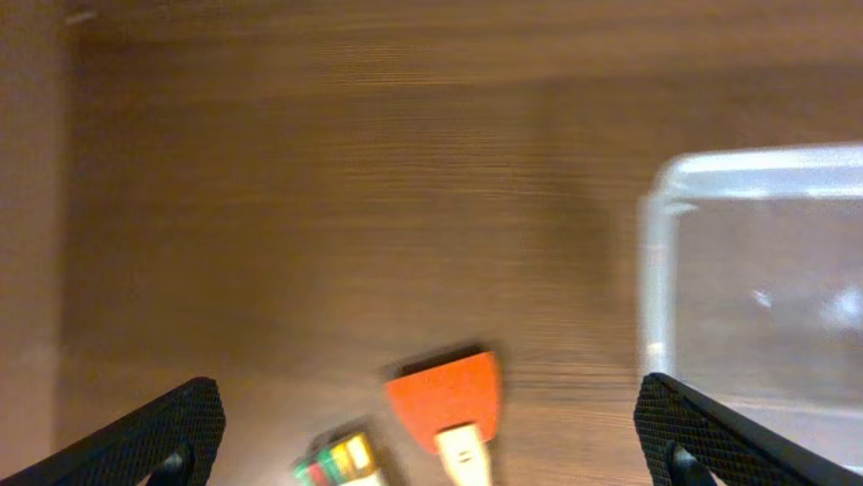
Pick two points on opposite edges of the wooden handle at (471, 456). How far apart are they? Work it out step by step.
Real size ~ 3.8 cm
Endpoints: (444, 465), (487, 451)
Size in the image = sqrt((487 - 444)**2 + (465 - 451)**2) = 45 px
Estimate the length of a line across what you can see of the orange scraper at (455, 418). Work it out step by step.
Real size ~ 8.5 cm
Endpoints: (399, 418), (496, 418)
Size in the image = 496 - 399 = 97 px
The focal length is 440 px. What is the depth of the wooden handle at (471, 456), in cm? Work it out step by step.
Distance = focal length * real size / size in the image = 440 * 3.8 / 45 = 37.2 cm
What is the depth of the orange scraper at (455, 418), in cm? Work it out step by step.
Distance = focal length * real size / size in the image = 440 * 8.5 / 97 = 38.6 cm
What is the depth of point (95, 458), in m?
0.061
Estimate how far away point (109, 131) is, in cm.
48.8
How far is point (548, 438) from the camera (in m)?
0.368
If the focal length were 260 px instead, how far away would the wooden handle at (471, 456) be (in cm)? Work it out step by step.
Distance = focal length * real size / size in the image = 260 * 3.8 / 45 = 22.0 cm
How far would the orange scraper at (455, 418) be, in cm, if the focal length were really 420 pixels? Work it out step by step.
Distance = focal length * real size / size in the image = 420 * 8.5 / 97 = 36.8 cm
